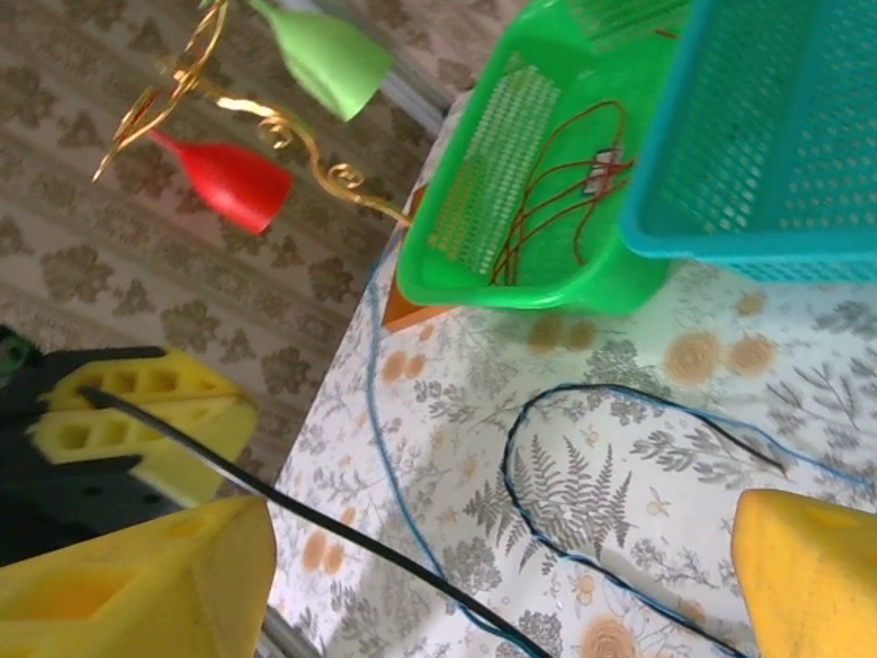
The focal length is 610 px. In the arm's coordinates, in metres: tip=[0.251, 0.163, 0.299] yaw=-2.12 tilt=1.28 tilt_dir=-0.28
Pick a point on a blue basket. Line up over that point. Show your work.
Blue basket: pixel (821, 141)
Where the gripper would land: below the image
Offset right in the image ≈ 0.070 m
Offset up in the image ≈ 0.329 m
Image right, in the arm's axes = (cos(yaw), sin(yaw)) = (cos(-2.12), sin(-2.12)) = (-0.522, -0.853)
Image up, in the arm's axes = (-sin(yaw), cos(yaw)) = (0.853, -0.522)
Move = offset right × image right + offset up × image up = 0.070 × (-0.522, -0.853) + 0.329 × (0.853, -0.522) = (0.244, -0.231) m
New position = tip + move = (0.251, 0.163) + (0.244, -0.231) = (0.495, -0.068) m
Distance to move = √(0.244² + (-0.231)²) = 0.336 m
Lined up to begin with (within 0.02 m)? 0.336 ≥ 0.02, so no
